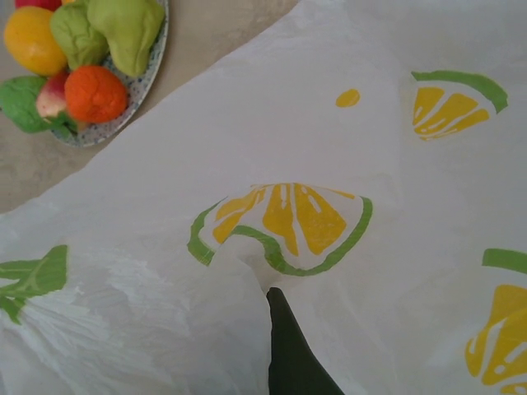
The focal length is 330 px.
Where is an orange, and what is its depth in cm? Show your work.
Position in the image: (95, 94)
Edge pixels: (96, 66), (96, 122)
Size in the image = 122 - 66 = 56 px
Physical size ~ 6.0 cm
Distance from the camera = focal length * physical size / size in the image = 330 * 6.0 / 56 = 35.4 cm
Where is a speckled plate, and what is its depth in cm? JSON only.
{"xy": [137, 86], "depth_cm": 37.2}
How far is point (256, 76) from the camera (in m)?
0.293
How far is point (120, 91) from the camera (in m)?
0.356
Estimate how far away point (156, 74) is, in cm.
35.5
